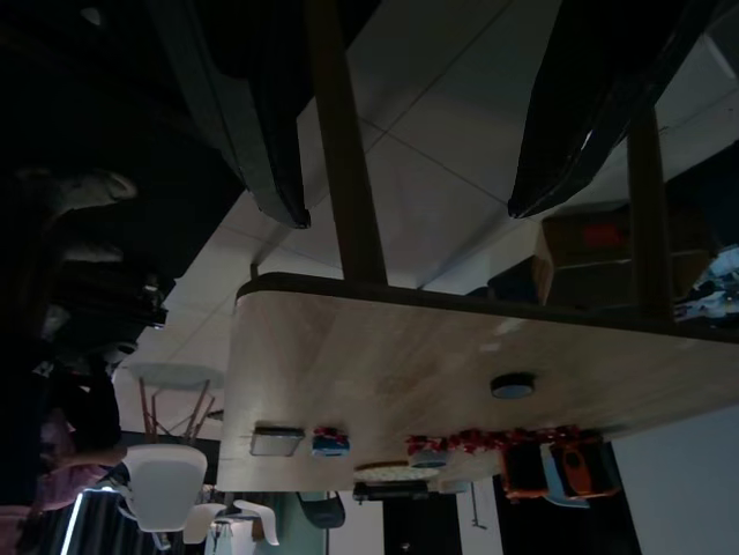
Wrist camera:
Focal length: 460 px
Determine the distance from the surface at x=229, y=139 to the surface at x=512, y=368.
[A] 36.4 inches [B] 72.8 inches [C] 18.2 inches
C
distance from camera to the surface at x=545, y=199?
[A] 2.2 inches [B] 3.8 inches
B
Depth to the surface at x=649, y=176, please.
[A] 16.0 inches [B] 28.6 inches
B
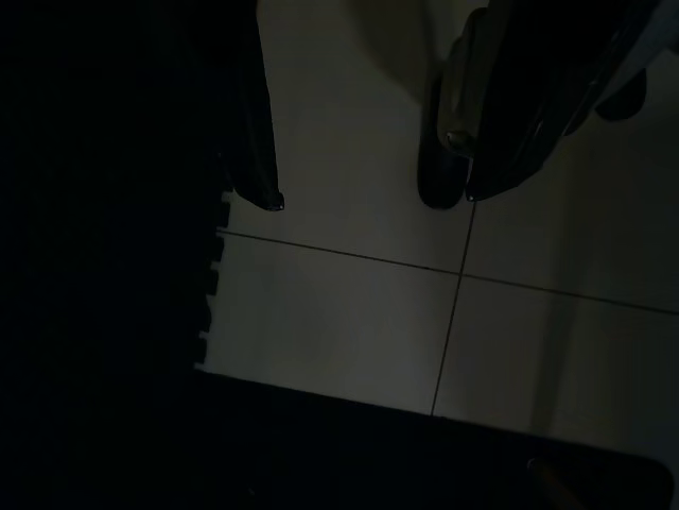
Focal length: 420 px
Determine the distance from the surface at x=420, y=278 to the surface at x=278, y=234.
[A] 17.7 inches [B] 8.7 inches
B
distance from camera to the surface at x=420, y=278?
[A] 24.5 inches [B] 49.3 inches
A
Depth to the surface at x=364, y=69, please.
[A] 23.5 inches [B] 8.6 inches [C] 14.2 inches [D] 38.7 inches
A
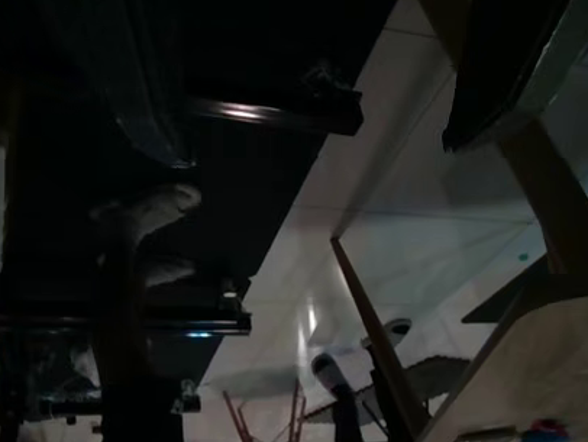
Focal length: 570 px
Determine the distance from the surface at x=559, y=192 to the surface at x=510, y=152.
[A] 1.3 inches [B] 0.6 inches [C] 4.7 inches [D] 2.4 inches
D
distance from camera to the surface at x=452, y=400?
[A] 23.6 inches [B] 33.5 inches [C] 47.6 inches
A
Depth to the surface at x=584, y=290, please.
[A] 16.3 inches [B] 10.0 inches
A
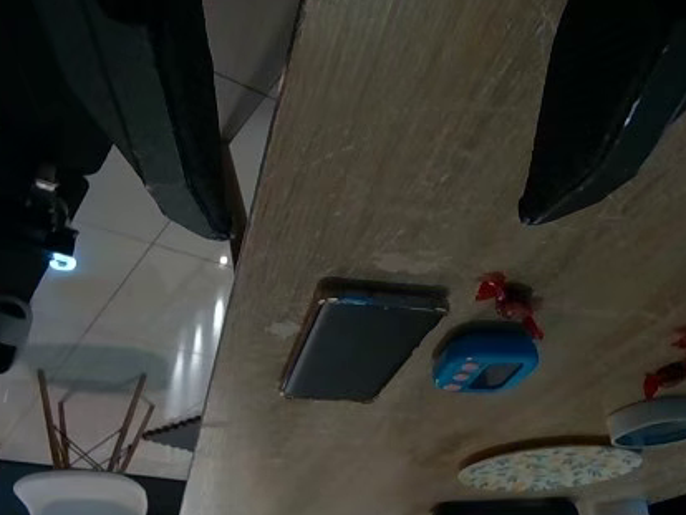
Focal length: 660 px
Determine the distance from the surface at x=678, y=481 to the surface at x=671, y=259.
[A] 12.7 inches [B] 25.8 inches [C] 52.2 inches
B
distance from camera to the surface at x=169, y=101?
[A] 0.6 inches [B] 1.7 inches [C] 2.9 inches [D] 1.0 inches
C
Depth to the surface at x=161, y=247, please.
[A] 146.3 inches [B] 64.4 inches [C] 97.1 inches [D] 220.6 inches
B
